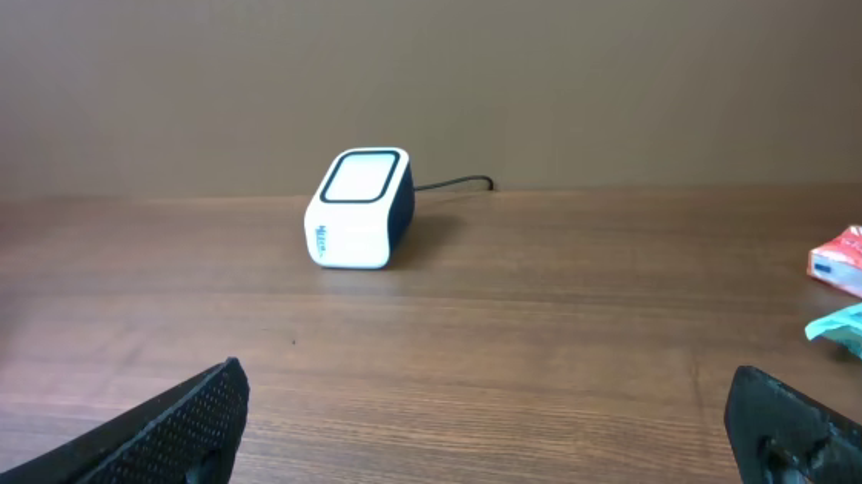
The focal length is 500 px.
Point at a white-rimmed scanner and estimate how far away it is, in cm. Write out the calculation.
Location: (360, 209)
Edges: (308, 208), (414, 208)
Size in the image = 414 - 308 = 106 px
True size ≈ 10.9 cm
Depth = focal length * true size / size in the image = 500 * 10.9 / 106 = 51.4 cm
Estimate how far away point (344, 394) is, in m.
0.348
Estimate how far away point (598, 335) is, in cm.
37.7
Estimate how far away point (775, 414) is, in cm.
7.9
